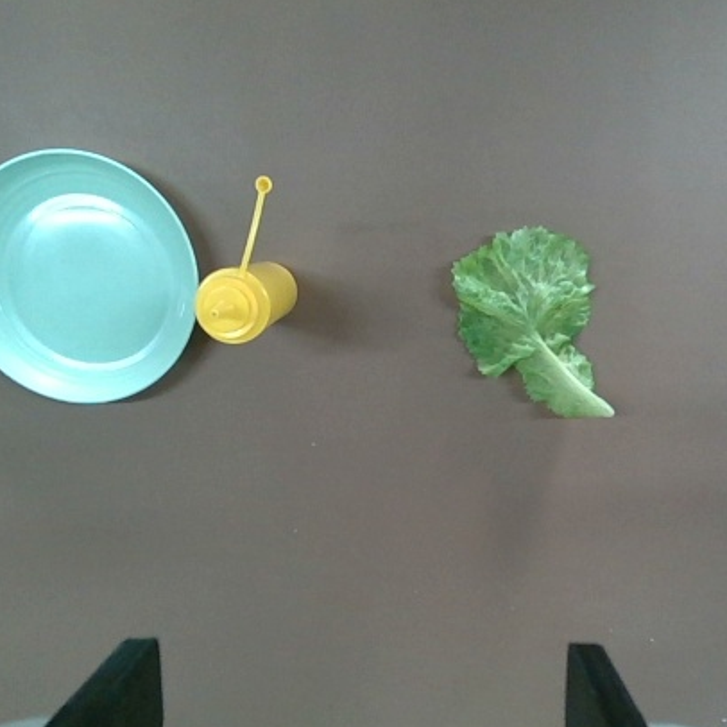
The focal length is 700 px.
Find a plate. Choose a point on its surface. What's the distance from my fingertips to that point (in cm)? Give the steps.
Where the fingertips would meet: pixel (370, 659), depth: about 16.4 cm
Plate: pixel (72, 253), depth: about 56.1 cm
Forward = object depth - fingertip depth = 56.1 - 16.4 = 39.7 cm
Right of the fingertips: about -26.9 cm
Down from the fingertips: about -18.5 cm
Total distance = sqrt(forward^2 + right^2 + down^2) = sqrt(39.7^2 + (-26.9)^2 + (-18.5)^2) = 51.4 cm
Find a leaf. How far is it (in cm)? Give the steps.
Pixel: (525, 289)
Edge pixels: (513, 231), (541, 401)
Size in pixels = sqrt((541 - 513)^2 + (401 - 231)^2) = 172 px
True size: about 14.0 cm
Distance = focal length * true size / size in pixels = 700 * 14.0 / 172 = 57.0 cm
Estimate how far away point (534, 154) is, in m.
0.550
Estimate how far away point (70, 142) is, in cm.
54.7
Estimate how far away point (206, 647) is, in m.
0.651
